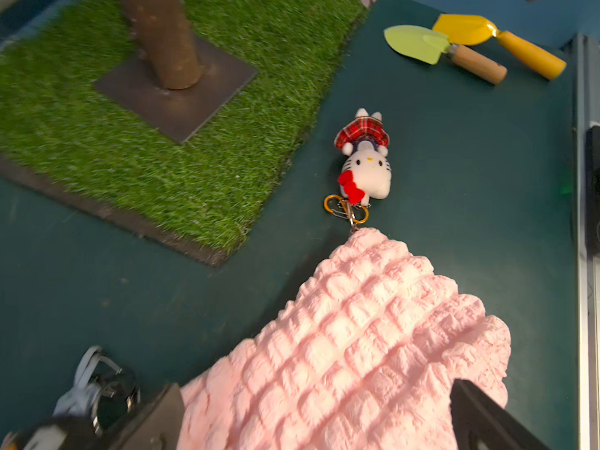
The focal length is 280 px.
How far the fingers are from the white cat plush decoration?
Roughly 236 mm
How far the fingers are from the pale-pink bubble-textured bag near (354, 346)?
Roughly 120 mm
